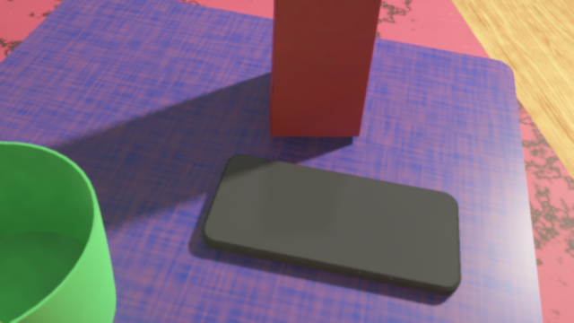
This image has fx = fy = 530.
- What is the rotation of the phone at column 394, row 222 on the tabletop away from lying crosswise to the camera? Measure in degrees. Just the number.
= 11
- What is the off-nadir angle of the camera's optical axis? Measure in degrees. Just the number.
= 43
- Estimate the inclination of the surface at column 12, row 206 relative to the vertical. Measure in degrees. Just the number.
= 4
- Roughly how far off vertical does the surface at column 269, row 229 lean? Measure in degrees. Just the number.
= 90
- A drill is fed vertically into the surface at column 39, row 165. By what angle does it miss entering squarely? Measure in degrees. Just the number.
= 88
